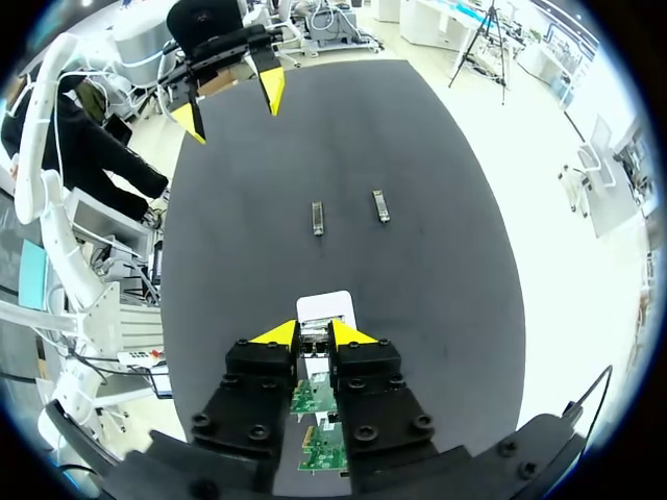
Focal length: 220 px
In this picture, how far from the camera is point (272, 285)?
0.33m
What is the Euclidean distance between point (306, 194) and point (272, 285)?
0.16m
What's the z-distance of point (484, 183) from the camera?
0.33m
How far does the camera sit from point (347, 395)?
0.07m
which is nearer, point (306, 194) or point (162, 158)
point (306, 194)
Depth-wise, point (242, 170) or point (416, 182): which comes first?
point (416, 182)
